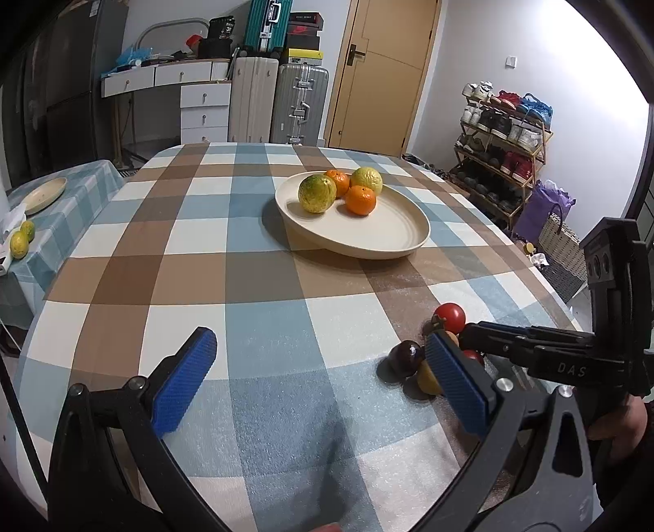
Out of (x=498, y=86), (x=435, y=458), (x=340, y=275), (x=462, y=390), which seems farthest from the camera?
(x=498, y=86)

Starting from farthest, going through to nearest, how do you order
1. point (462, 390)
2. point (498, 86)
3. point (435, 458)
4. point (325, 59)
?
point (325, 59), point (498, 86), point (435, 458), point (462, 390)

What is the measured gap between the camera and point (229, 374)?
0.143 m

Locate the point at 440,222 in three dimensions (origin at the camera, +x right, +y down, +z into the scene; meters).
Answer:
(0.196, -0.055, 0.376)

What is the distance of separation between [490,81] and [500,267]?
210.3cm

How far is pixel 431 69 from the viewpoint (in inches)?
74.01

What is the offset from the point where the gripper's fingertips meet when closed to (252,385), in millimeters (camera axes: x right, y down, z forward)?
(-43, 47, 10)

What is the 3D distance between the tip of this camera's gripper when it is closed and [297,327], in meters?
0.058

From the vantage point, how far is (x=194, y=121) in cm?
136.8

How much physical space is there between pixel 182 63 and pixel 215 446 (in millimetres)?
1845

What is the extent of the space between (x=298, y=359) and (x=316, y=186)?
0.624 feet

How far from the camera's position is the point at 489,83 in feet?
3.767

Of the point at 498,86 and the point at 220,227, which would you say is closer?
the point at 220,227

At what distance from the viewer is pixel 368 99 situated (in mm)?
2034

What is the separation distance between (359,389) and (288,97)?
174.2 centimetres

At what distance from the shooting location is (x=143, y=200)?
0.923 feet

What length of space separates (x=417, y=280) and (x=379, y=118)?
2448 millimetres

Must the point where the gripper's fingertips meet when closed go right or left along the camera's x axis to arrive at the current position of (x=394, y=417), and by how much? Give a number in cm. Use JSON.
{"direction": "right", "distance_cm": 4.9}

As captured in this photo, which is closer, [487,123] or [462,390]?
[462,390]

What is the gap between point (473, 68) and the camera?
1432 millimetres

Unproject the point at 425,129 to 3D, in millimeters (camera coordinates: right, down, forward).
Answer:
(1092, -1316, 2222)

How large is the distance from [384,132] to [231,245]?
8.327ft

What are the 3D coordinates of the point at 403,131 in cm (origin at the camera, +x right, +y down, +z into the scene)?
(88.4, -132.7, 235.2)

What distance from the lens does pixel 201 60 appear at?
111.2 cm

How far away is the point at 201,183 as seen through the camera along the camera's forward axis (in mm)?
342

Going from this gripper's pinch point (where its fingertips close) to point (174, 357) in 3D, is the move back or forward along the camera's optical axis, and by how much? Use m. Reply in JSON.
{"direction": "back", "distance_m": 0.052}
